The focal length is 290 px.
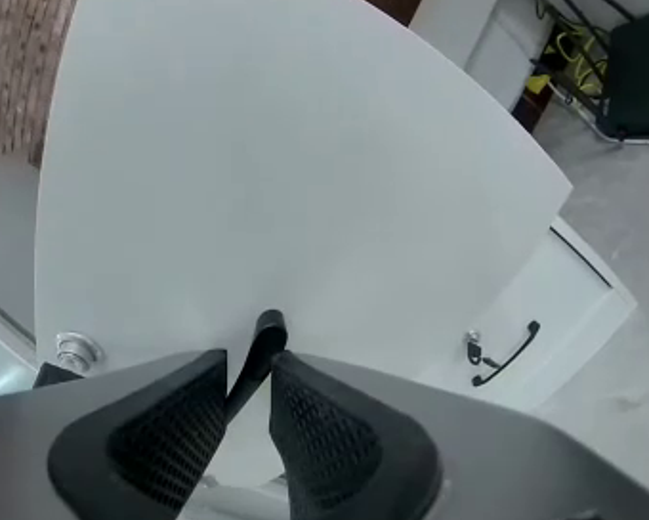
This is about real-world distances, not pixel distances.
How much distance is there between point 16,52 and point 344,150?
1320 millimetres

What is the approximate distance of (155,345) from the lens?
104mm

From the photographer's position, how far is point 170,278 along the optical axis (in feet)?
0.316

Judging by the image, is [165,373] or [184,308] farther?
[184,308]

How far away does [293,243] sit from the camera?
0.102 meters

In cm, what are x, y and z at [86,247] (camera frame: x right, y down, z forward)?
(-8.7, -0.2, 8.4)

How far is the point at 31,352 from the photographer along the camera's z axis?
0.349 m

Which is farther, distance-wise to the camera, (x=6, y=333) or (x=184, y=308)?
(x=6, y=333)

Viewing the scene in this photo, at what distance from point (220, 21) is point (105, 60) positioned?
39 mm

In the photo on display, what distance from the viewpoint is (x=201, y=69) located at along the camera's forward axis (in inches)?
2.77

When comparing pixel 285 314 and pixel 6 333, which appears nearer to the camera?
pixel 285 314

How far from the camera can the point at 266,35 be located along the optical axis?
69mm

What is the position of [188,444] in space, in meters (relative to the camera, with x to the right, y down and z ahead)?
(-0.041, 0.062, 0.082)

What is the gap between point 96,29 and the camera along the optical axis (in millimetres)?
52

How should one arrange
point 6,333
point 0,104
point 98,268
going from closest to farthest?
point 98,268
point 6,333
point 0,104

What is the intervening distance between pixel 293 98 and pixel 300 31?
0.068 feet

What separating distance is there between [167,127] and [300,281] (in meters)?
0.072

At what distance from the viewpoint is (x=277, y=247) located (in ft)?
0.333

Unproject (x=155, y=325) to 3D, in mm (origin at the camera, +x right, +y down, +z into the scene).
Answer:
(-65, 28, 101)

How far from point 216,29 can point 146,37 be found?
23 mm

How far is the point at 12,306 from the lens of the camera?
0.364m

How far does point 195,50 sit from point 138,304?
9.4cm

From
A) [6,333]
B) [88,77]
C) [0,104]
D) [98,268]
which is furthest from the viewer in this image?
[0,104]
